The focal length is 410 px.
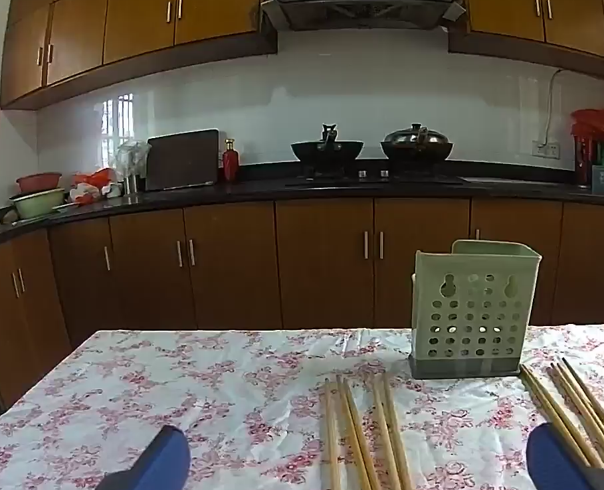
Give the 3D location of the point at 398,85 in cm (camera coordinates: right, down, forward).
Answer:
(47.4, -85.5, 200.4)

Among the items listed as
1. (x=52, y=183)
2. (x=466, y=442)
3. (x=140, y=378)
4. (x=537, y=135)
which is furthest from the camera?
(x=52, y=183)

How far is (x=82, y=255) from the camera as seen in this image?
175.3 centimetres

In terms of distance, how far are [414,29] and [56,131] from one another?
224.8cm

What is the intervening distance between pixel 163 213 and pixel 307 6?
1.114 meters

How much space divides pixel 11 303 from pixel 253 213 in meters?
1.155

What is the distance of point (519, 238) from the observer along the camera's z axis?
4.950 feet

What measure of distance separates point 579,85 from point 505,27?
729 millimetres

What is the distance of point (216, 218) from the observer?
1.637 meters

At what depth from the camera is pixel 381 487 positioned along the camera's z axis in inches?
10.49

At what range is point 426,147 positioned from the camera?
5.476 feet

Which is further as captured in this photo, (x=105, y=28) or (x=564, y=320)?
(x=105, y=28)

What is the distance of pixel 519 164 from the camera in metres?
1.983

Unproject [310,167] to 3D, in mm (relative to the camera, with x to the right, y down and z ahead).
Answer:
(33, -354, 1842)

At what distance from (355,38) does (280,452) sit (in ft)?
6.984

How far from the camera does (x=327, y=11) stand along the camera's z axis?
1732 mm

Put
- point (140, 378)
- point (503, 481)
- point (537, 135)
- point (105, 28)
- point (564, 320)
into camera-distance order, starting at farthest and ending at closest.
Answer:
point (537, 135), point (105, 28), point (564, 320), point (140, 378), point (503, 481)

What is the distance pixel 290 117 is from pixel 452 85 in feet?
2.855

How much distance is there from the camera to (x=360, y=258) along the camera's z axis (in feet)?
5.269

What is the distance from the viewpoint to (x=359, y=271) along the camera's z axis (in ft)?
5.298

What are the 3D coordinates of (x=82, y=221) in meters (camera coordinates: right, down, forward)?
(-1.028, -0.149, 1.720)

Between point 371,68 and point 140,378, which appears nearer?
point 140,378

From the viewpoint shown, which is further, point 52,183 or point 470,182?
point 52,183
